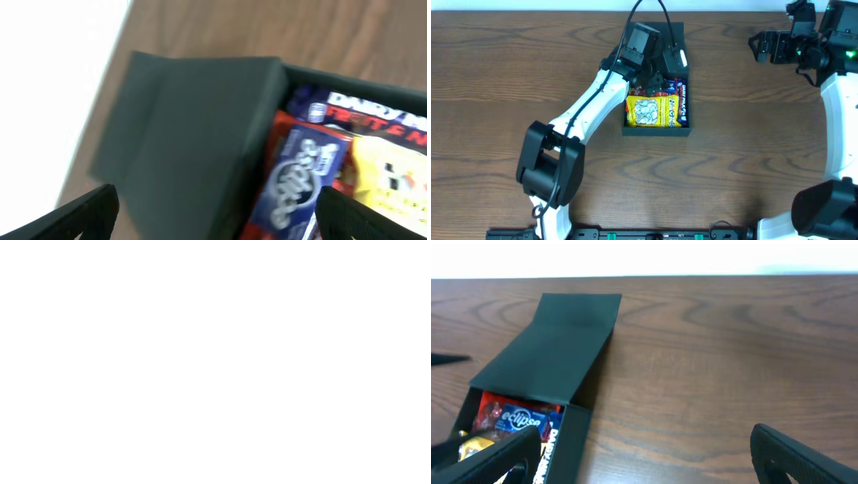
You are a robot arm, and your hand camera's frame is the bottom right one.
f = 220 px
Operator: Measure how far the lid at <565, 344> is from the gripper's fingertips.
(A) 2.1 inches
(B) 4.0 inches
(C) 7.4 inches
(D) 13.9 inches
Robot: D
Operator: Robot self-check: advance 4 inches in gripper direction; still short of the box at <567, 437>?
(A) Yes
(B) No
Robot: A
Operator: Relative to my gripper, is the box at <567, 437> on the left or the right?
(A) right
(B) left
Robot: B
